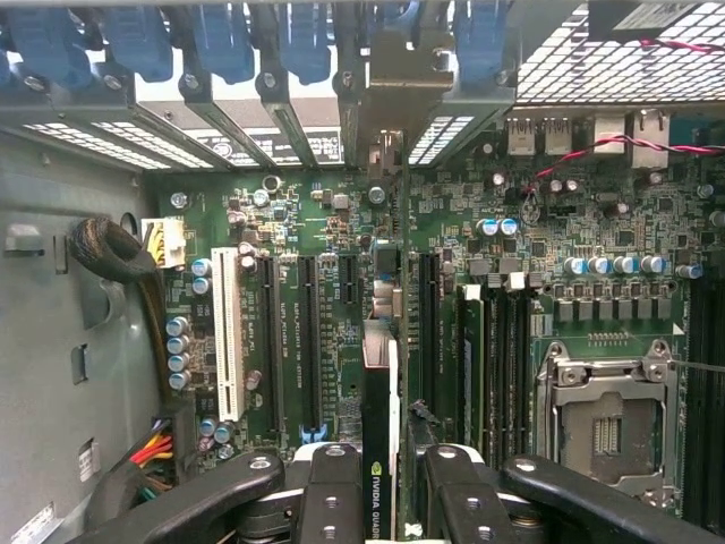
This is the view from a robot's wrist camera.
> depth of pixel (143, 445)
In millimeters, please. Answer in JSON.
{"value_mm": 196}
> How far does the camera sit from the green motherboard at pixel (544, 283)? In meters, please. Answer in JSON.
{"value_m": 0.23}
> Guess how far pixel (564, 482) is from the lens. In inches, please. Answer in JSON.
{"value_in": 4}
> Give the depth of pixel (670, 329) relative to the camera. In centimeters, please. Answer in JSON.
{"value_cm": 23}
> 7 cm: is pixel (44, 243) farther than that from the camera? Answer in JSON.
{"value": true}
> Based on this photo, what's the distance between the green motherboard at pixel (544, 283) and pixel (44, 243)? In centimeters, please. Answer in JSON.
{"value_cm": 22}
